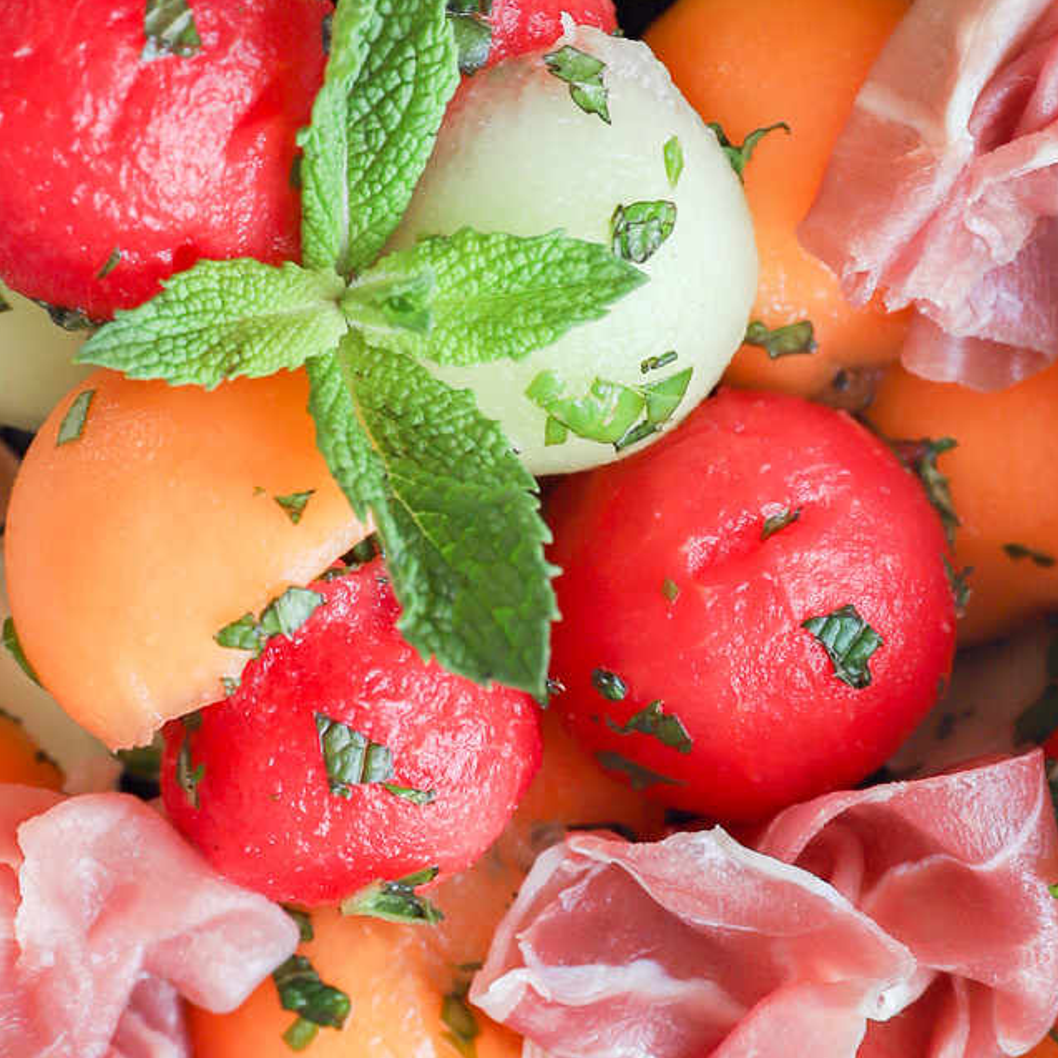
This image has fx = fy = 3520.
How much distance separates the camera from the green melon ball at pixel (618, 198)?
a: 42.1 cm b: 21.9 cm

b: 21.9 cm

how far apart the green melon ball at pixel (618, 198) and the orange melon ball at pixel (793, 120)
a: 2.5 cm b: 1.2 cm

a: 2.5 cm

Tell me how far into the scene the mint sprig at pixel (394, 311) sits, measured from the camera.
a: 21.2 cm b: 10.5 cm

a: 21.2 cm

please estimate depth for the orange melon ball at pixel (793, 120)
a: 24.0 cm b: 102.2 cm c: 49.5 cm

a: 24.0 cm

